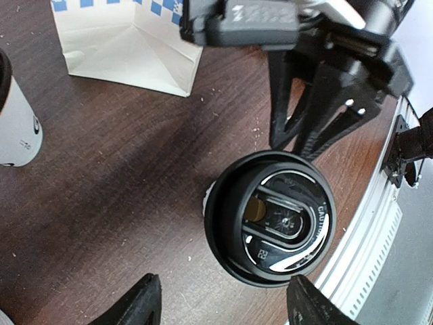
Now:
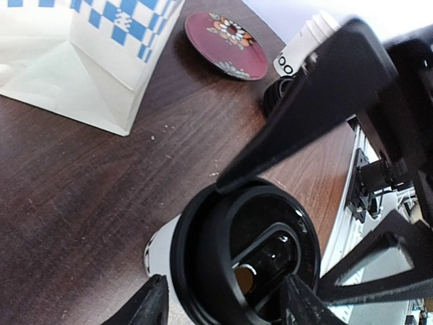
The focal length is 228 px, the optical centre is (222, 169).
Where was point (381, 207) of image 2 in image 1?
[419, 175]
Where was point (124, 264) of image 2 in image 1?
[177, 201]
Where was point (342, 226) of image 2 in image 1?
[376, 188]
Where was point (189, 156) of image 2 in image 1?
[233, 114]
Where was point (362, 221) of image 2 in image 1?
[398, 186]
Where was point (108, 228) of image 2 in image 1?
[165, 172]
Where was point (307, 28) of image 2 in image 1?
out of view
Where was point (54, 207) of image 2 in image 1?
[120, 156]
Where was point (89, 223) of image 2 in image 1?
[149, 168]
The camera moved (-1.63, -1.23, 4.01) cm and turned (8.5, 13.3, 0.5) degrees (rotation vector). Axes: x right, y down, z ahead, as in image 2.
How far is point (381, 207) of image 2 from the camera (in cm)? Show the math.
Same point in image 1: (419, 175)
Lens distortion: too large to triangulate
Estimated depth ≈ 45.8 cm
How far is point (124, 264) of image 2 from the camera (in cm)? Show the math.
Same point in image 1: (177, 201)
Lens distortion: too large to triangulate
Estimated depth ≈ 16.7 cm
